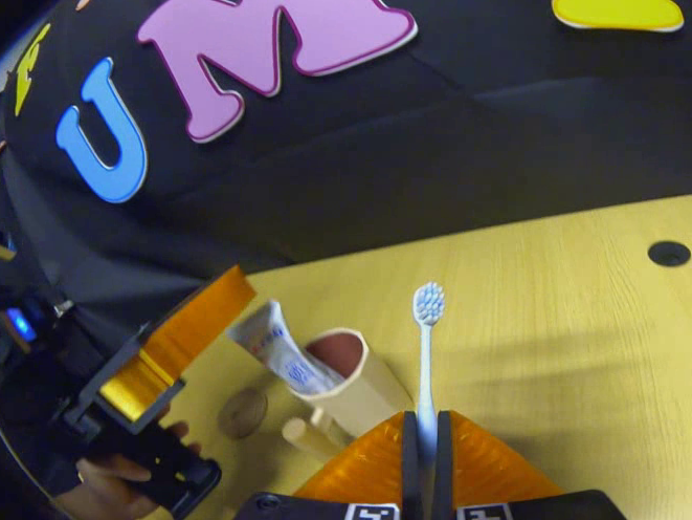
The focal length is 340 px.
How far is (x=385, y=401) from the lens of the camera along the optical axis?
244 mm

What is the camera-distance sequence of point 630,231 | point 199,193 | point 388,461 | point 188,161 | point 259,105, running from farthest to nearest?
point 199,193
point 188,161
point 259,105
point 630,231
point 388,461

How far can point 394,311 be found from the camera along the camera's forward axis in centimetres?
41.3

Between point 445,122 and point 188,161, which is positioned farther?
point 188,161

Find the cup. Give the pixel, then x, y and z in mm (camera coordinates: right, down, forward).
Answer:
(351, 386), at (0, 101, 225)

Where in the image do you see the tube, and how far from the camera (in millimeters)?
[267,344], 241 millimeters

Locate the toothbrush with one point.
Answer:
[426, 354]

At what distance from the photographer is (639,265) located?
258 millimetres

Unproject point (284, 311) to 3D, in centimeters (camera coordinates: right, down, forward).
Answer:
(-10.6, 9.6, 55.5)

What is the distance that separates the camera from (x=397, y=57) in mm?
306

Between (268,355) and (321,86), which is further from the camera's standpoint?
(321,86)

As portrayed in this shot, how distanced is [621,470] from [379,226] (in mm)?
473

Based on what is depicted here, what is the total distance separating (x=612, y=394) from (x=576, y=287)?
14.6 cm

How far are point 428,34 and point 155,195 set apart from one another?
56.1 cm

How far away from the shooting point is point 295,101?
14.86 inches

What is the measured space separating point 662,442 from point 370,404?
0.228 metres

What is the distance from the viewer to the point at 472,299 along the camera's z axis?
1.181 ft

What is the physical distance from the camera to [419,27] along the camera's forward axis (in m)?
0.272

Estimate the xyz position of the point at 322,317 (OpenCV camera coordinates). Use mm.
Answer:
(-35, 93, 485)

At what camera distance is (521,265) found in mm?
363
